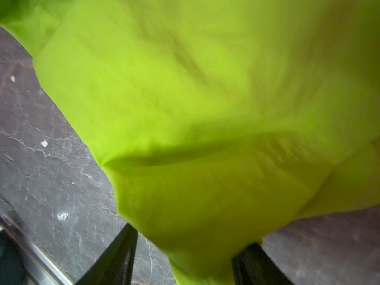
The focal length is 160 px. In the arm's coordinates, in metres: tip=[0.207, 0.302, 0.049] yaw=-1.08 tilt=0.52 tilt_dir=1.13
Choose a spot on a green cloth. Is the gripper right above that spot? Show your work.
Green cloth: pixel (202, 123)
Where the gripper would land: (179, 229)
Error right in the image ≈ 0.009 m
Error up in the image ≈ 0.060 m
Image right, in the arm's axes = (cos(yaw), sin(yaw)) = (cos(-1.08), sin(-1.08)) = (0.471, -0.882)
Image up, in the arm's axes = (-sin(yaw), cos(yaw)) = (0.882, 0.471)
Move = error right * image right + error up * image up = 0.009 * (0.471, -0.882) + 0.060 * (0.882, 0.471) = (0.057, 0.020) m
Target = tip + move = (0.207, 0.302) + (0.057, 0.020) = (0.264, 0.322) m
Distance to move = sqrt(0.057^2 + 0.020^2) = 0.060 m
Lined up (within 0.02 m)? 0.060 >= 0.02, so no
